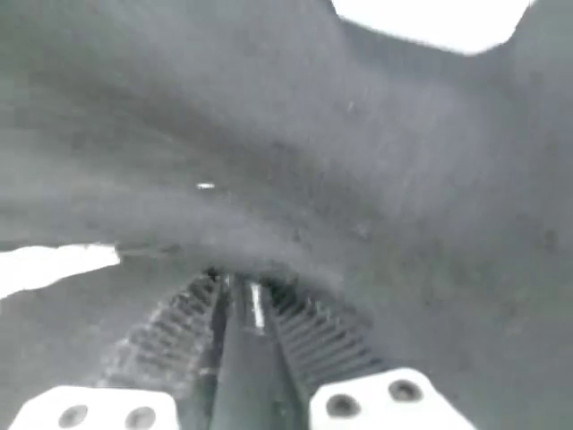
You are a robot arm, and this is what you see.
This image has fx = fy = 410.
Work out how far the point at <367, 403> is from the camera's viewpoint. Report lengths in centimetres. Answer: 7.1 cm
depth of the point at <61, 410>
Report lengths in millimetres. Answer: 69 mm
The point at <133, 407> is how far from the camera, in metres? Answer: 0.070 m
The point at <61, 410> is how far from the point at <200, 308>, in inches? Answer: 1.4 in
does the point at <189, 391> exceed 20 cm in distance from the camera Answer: No
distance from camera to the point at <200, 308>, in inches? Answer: 3.9 in
